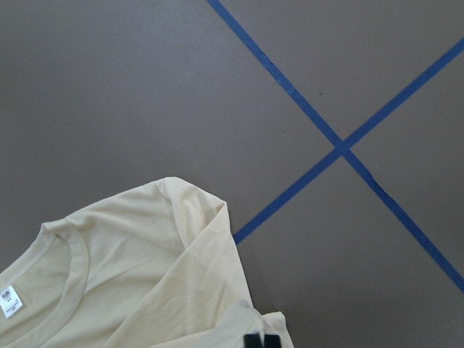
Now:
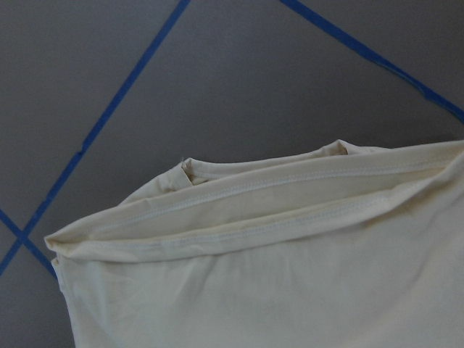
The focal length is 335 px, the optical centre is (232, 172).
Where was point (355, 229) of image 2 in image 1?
out of view
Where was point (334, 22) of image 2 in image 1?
[445, 254]
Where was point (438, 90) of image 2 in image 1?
out of view
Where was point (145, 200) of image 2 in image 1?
out of view
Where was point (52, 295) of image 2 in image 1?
out of view
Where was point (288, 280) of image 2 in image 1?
out of view
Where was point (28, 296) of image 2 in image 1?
out of view
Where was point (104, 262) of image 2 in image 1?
out of view
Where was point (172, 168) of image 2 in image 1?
out of view
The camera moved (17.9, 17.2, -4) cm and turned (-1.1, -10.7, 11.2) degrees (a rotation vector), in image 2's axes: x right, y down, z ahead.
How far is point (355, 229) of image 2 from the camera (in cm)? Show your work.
In image 1: out of view, so can't triangulate
Depth ≈ 31.2 cm
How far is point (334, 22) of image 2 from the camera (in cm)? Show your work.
In image 1: (445, 254)
Lens distortion: small
With the camera's turn undone = (445, 254) rotated by (1.1, 10.7, -11.2) degrees = (559, 204)
Shift in x = 559 - 334 = 225 px
Pixels from centre = 559 - 232 = 327 px
Depth = (focal length · move right - pixels from centre · move ahead) / shift = (335 · 17.9 - 327 · (-4)) / 225 = (5996.5 - (-1308)) / 225 = 7304.5 / 225 = 32.5 cm
